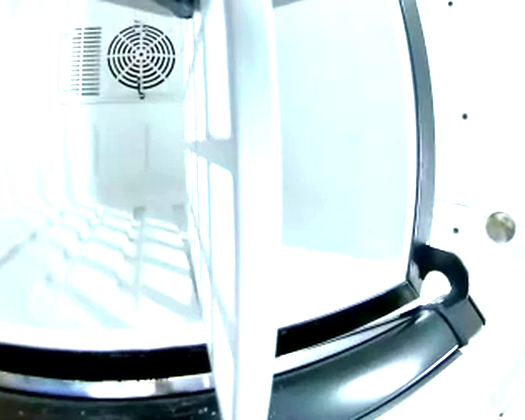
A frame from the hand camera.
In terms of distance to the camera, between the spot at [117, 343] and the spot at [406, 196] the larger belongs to the spot at [406, 196].
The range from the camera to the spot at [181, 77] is 24.4 centimetres.
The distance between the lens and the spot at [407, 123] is 13.0 centimetres.
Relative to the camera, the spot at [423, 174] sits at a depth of 14.3 centimetres.
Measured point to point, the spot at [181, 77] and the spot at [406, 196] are 24.5 centimetres apart.
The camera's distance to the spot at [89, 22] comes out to 18.5 centimetres.
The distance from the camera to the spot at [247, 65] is 4.5 centimetres.
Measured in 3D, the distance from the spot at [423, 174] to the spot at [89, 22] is 34.7 centimetres.
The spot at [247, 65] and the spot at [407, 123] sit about 12.0 centimetres from each other.
